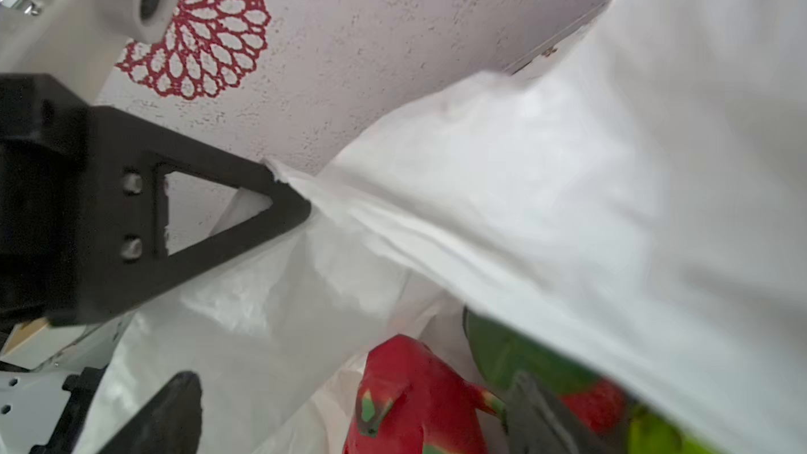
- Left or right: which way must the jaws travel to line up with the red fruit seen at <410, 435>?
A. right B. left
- A
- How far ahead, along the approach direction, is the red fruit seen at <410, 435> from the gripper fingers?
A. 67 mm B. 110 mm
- A
